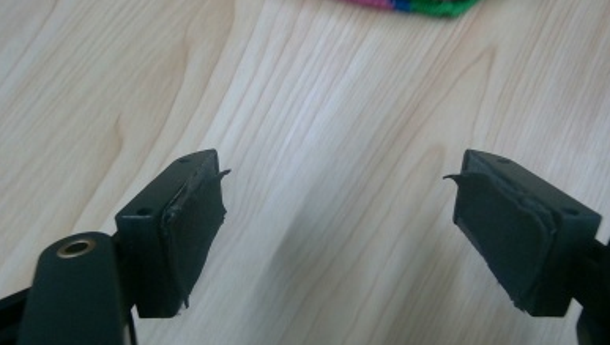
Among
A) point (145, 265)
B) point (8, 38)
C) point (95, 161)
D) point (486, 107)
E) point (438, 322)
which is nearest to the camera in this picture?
point (145, 265)

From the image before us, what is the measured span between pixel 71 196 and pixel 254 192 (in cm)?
8.5

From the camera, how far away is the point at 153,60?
0.173m

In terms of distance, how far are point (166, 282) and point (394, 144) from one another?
0.315 ft

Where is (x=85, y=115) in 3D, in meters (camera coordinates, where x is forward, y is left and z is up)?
(0.168, 0.106, 0.027)

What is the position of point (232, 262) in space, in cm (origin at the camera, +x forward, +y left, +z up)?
(13.1, 2.8, -3.4)

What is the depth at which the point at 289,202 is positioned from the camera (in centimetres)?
13.4

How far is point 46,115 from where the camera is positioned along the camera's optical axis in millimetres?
172

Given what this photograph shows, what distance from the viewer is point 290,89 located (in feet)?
0.500

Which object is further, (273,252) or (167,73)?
(167,73)

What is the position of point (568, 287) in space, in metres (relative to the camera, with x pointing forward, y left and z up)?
(0.071, -0.057, -0.025)

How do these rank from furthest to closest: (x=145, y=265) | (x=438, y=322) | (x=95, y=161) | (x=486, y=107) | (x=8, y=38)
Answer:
(x=8, y=38)
(x=95, y=161)
(x=486, y=107)
(x=438, y=322)
(x=145, y=265)

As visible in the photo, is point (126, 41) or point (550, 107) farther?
point (126, 41)

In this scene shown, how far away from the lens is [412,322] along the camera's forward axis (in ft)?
0.367

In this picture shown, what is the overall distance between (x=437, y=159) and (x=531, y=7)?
0.274ft

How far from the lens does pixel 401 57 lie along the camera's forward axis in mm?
148

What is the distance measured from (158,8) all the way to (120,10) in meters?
0.024

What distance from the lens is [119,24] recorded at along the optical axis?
18.7 cm

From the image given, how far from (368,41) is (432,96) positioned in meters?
0.040

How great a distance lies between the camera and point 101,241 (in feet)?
0.231

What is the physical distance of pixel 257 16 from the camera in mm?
170

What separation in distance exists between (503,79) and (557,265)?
0.092m

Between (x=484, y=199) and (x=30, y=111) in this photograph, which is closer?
(x=484, y=199)
